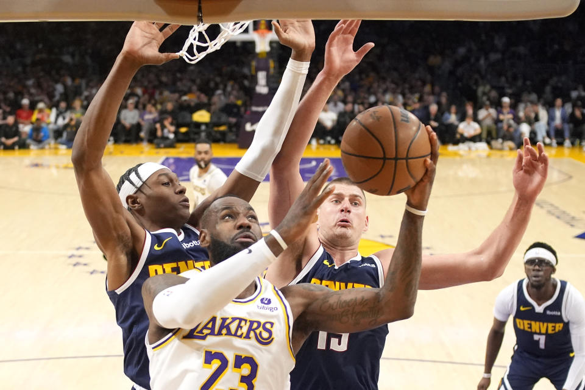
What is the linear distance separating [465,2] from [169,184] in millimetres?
1688

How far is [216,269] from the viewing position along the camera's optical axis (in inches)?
102

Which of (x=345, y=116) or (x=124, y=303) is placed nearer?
(x=124, y=303)

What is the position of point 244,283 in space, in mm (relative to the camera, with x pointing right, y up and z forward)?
(-174, -319, 2564)

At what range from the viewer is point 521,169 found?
3527 mm

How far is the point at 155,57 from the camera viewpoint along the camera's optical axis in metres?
2.86

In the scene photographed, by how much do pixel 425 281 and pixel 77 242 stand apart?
7.25 metres

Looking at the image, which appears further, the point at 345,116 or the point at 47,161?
the point at 345,116

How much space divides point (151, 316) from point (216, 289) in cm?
37

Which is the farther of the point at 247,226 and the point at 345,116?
the point at 345,116

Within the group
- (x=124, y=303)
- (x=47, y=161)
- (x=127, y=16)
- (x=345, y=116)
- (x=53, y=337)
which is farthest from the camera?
(x=345, y=116)

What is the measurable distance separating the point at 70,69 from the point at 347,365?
22.9 m

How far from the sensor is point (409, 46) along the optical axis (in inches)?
1002

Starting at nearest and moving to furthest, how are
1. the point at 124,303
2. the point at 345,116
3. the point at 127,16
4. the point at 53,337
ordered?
the point at 127,16 → the point at 124,303 → the point at 53,337 → the point at 345,116

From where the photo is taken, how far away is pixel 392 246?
9.34m

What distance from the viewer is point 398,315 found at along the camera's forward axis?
2832mm

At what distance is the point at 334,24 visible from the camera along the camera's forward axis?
80.5 feet

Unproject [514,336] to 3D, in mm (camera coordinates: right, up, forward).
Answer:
(2120, -1350, 6816)

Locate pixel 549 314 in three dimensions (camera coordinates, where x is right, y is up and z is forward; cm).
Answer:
(185, -86, 513)

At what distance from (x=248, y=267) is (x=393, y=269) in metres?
0.60

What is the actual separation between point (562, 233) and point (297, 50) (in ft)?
26.4

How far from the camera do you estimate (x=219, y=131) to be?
68.1 ft

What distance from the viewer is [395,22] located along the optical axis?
85.0 feet
